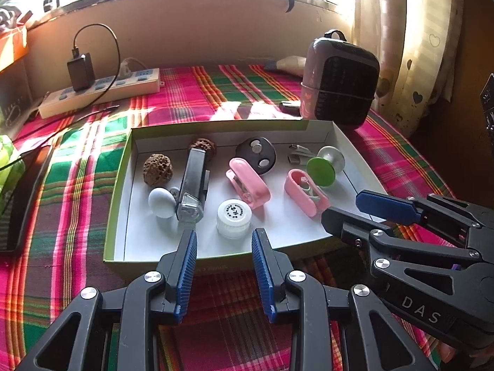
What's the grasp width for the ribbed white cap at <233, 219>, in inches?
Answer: 1.0
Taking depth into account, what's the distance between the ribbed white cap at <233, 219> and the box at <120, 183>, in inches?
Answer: 3.8
